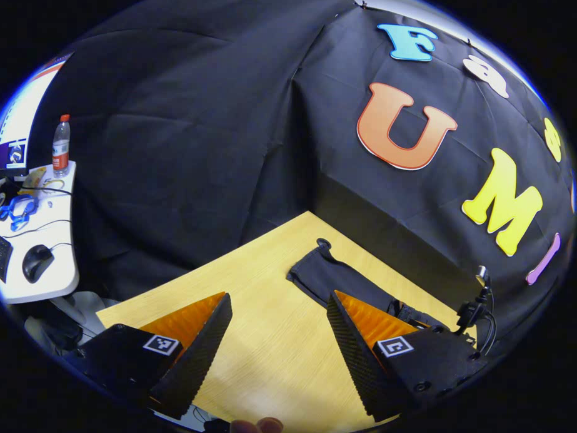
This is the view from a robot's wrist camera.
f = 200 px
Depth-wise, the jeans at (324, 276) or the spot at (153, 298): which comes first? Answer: The spot at (153, 298)
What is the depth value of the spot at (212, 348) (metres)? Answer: 0.091m
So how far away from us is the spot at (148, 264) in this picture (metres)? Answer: 0.729m
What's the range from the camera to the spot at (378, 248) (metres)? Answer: 0.636m
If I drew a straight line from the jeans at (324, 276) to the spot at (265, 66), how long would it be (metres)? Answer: 0.736m
